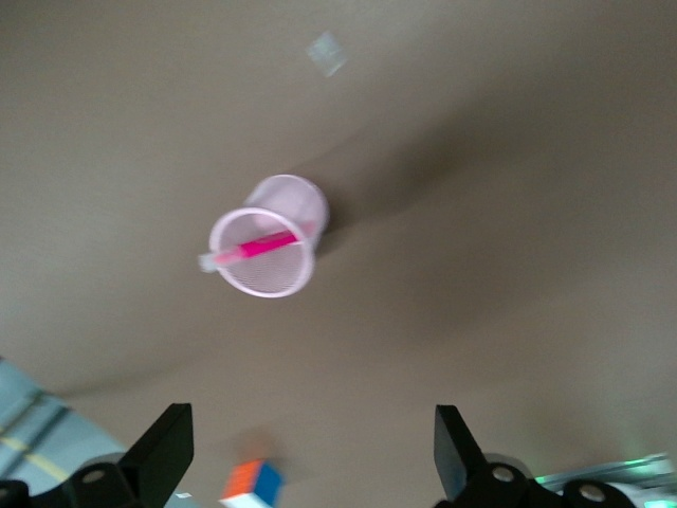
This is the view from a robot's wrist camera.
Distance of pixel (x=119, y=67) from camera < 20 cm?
No.
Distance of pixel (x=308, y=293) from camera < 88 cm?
Yes.
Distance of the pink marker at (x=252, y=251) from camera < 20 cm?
No.
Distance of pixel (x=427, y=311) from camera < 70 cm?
Yes.
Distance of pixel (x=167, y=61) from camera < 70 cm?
Yes.
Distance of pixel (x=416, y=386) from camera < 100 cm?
Yes.
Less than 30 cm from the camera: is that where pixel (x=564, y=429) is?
No.
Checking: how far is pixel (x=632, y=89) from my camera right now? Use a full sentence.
In camera coordinates, pixel (x=632, y=89) has a depth of 33.8 cm.
